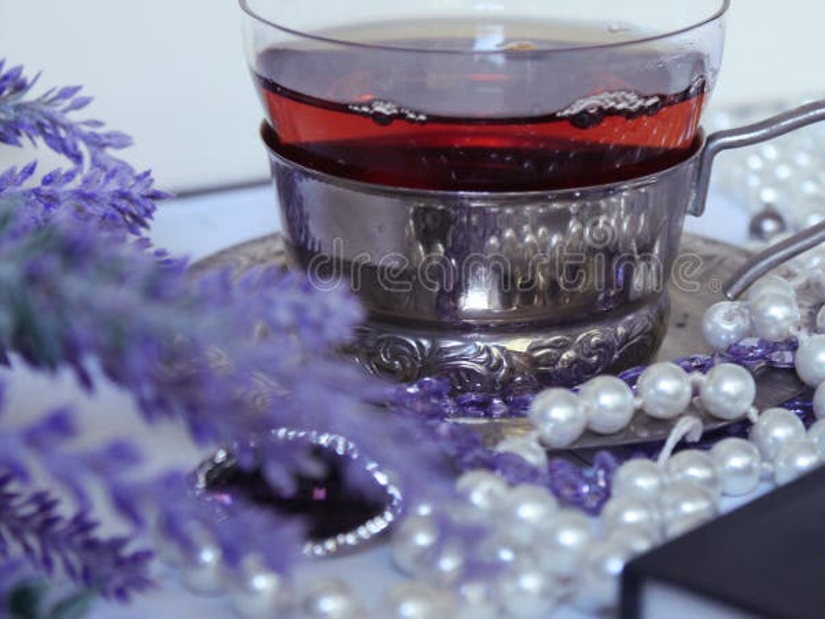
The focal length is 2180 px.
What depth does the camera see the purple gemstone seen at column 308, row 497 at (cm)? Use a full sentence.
Looking through the camera, the purple gemstone seen at column 308, row 497 is about 33.0cm away.
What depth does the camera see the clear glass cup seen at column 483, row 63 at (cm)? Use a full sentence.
Looking through the camera, the clear glass cup seen at column 483, row 63 is about 34.0cm away.
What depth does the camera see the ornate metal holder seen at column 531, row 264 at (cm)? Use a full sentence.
Looking through the camera, the ornate metal holder seen at column 531, row 264 is about 35.2cm away.
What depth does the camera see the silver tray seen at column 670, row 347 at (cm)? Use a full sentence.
Looking through the camera, the silver tray seen at column 670, row 347 is about 38.3cm away.
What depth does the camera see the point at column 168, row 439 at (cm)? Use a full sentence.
Looking through the camera, the point at column 168, row 439 is about 35.8cm away.
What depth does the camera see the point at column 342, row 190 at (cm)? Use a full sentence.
Looking through the camera, the point at column 342, row 190 is about 35.2cm away.
